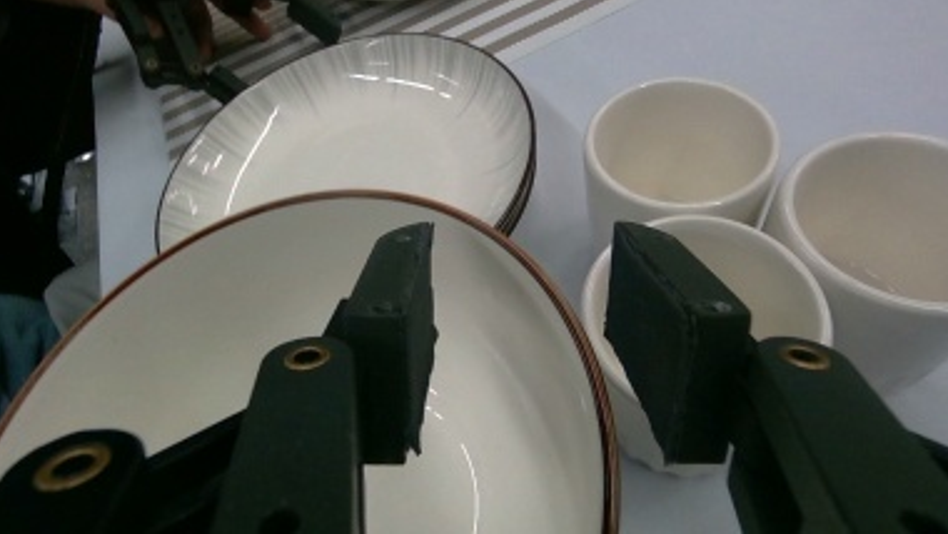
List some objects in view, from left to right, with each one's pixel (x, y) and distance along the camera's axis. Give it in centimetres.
black-rimmed white plate: [440, 118], 28.7 cm
white ceramic cup: [659, 148], 21.7 cm
white ceramic cup: [782, 295], 15.1 cm

